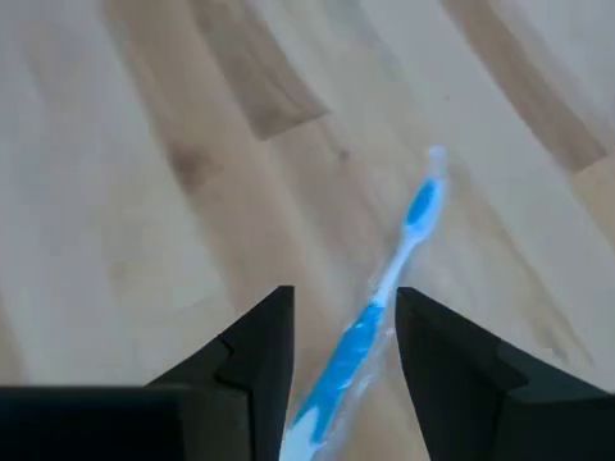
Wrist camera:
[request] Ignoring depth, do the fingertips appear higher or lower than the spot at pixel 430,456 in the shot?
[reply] higher
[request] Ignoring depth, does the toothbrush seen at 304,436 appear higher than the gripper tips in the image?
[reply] no
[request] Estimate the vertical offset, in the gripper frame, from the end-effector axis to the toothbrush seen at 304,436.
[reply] down by 0.078 metres
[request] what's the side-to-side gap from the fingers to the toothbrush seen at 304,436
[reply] left by 0.011 metres
